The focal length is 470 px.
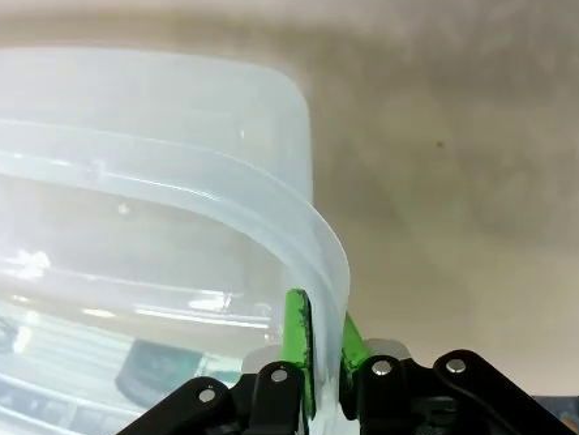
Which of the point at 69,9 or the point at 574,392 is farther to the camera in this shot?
the point at 574,392

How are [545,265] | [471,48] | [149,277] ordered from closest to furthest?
1. [471,48]
2. [545,265]
3. [149,277]

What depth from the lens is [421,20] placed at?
0.152m

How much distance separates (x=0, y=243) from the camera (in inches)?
9.64

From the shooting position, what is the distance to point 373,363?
10.9 cm

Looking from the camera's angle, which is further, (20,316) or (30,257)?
(20,316)

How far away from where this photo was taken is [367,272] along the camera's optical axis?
233mm

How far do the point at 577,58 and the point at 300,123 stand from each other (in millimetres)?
112

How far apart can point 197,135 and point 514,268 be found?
164 millimetres

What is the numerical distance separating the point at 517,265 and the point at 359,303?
0.279ft

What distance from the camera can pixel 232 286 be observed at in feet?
0.778

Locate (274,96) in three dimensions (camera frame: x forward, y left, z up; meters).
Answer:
(0.179, 0.006, 0.047)

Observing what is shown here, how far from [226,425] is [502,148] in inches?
5.85

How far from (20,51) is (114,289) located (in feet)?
0.449

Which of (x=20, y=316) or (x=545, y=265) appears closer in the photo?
(x=545, y=265)

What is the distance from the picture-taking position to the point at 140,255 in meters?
0.232

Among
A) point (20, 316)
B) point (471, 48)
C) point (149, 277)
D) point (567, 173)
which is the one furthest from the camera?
point (20, 316)

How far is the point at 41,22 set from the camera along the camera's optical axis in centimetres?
17.2

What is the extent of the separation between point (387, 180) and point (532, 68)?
0.076 m

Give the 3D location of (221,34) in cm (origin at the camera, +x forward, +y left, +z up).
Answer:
(16.8, 2.6, 6.8)

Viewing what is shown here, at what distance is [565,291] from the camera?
223mm

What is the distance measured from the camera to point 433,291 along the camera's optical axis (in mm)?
236

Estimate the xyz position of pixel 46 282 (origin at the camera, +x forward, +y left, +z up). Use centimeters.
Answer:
(25.8, 14.6, -3.9)
